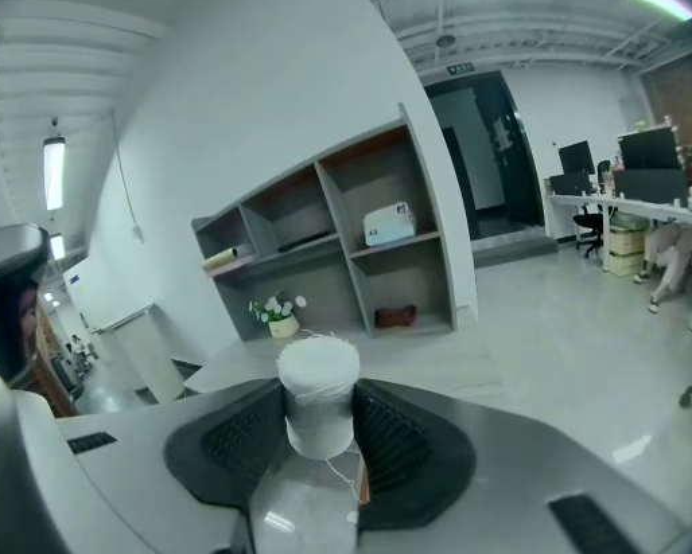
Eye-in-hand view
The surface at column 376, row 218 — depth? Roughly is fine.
21 in
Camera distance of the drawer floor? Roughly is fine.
I'd need a view that shows the drawer floor, and this one doesn't.
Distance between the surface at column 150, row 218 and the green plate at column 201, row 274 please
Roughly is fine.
I'd need a view that shows the green plate, and this one doesn't.
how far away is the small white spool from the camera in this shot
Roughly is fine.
4 in
